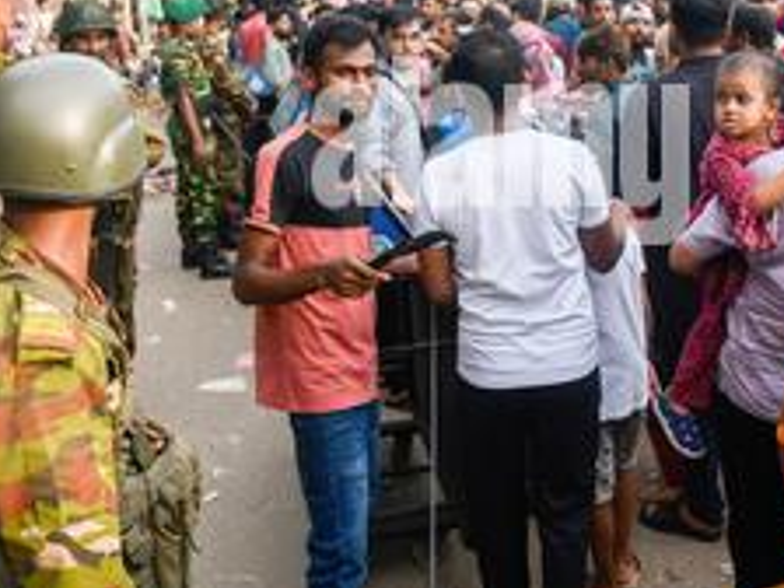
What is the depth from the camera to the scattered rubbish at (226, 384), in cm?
578.7
